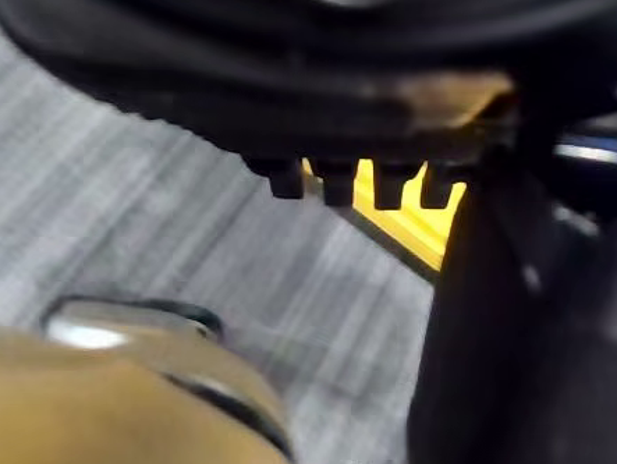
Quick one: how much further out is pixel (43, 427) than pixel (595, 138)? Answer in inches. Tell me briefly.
In this image, pixel (43, 427) is behind pixel (595, 138) by roughly 2.8 inches.
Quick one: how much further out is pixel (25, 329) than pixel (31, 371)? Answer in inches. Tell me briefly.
In this image, pixel (25, 329) is behind pixel (31, 371) by roughly 16.2 inches.
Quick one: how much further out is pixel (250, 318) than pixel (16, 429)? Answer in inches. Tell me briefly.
In this image, pixel (250, 318) is behind pixel (16, 429) by roughly 19.3 inches.
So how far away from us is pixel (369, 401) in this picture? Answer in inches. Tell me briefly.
Pixel (369, 401) is at a depth of 24.8 inches.
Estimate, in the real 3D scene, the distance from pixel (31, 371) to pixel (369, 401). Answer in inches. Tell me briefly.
Straight-line distance, pixel (31, 371) to pixel (369, 401): 22.5 inches.
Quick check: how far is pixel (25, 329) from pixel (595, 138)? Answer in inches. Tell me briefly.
Measured point to point, pixel (25, 329) and pixel (595, 138) are 24.8 inches apart.
